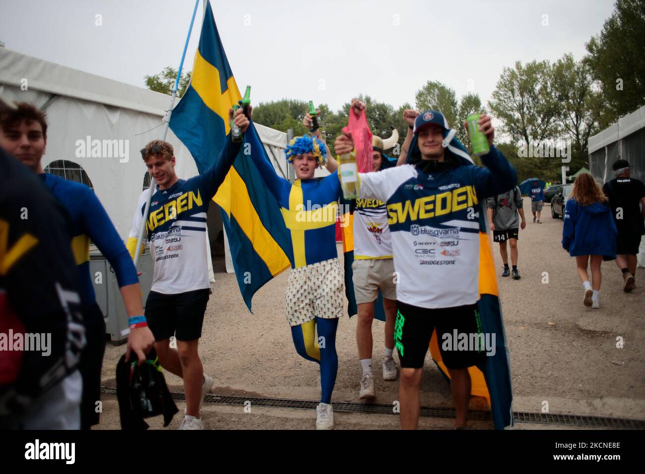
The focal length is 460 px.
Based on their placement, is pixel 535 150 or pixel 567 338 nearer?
pixel 567 338

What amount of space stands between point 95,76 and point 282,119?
159 feet

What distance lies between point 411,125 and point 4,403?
326cm

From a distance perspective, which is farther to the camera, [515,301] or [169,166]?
[515,301]

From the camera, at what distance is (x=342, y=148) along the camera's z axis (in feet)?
9.55

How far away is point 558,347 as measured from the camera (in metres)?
5.20

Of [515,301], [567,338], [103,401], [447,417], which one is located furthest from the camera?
[515,301]

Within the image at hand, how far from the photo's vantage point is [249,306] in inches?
187

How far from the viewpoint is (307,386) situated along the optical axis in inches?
181

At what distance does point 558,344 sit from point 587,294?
176 cm

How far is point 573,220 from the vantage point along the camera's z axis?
719cm

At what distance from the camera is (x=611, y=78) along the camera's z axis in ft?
78.1

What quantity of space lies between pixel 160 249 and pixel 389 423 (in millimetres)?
2293

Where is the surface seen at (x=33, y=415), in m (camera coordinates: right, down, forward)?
(-0.83, 0.51, 1.33)

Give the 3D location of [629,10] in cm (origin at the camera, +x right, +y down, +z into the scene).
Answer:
(1430, -1058, 2159)

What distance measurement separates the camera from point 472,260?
2.94 meters

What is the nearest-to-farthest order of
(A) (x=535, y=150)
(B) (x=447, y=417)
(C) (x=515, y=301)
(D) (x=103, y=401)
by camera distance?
(B) (x=447, y=417), (D) (x=103, y=401), (C) (x=515, y=301), (A) (x=535, y=150)

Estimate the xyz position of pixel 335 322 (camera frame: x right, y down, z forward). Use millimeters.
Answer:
(102, 685, 3732)

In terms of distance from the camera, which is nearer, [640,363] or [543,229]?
[640,363]

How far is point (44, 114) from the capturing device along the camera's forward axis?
2.05 meters

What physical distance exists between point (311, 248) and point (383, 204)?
1.05 m

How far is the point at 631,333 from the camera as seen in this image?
18.0 ft

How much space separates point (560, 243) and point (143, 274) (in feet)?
41.2
